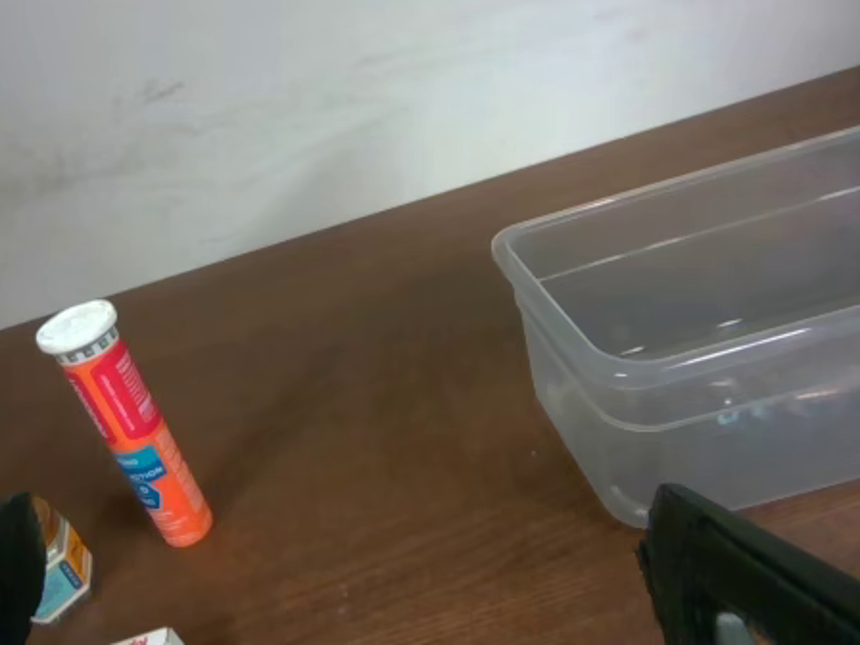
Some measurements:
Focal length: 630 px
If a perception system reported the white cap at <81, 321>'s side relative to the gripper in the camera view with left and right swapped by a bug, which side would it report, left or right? Right.
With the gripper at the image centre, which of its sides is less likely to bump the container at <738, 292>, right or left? Left.
